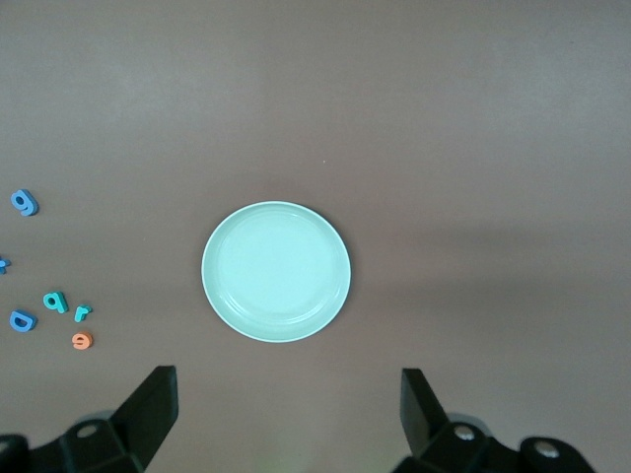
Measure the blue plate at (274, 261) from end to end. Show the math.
True size ≈ 19.9 cm
Endpoints: (202, 271), (350, 271)
Size in the image = 350 − 202 = 148 px
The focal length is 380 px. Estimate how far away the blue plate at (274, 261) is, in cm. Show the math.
Depth = focal length × true size / size in the image = 380 × 19.9 / 148 = 51.1 cm
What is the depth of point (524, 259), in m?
0.522
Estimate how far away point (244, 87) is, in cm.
47.6
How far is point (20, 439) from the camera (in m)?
0.119
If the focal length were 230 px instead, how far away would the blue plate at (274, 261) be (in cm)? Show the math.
Depth = focal length × true size / size in the image = 230 × 19.9 / 148 = 30.9 cm
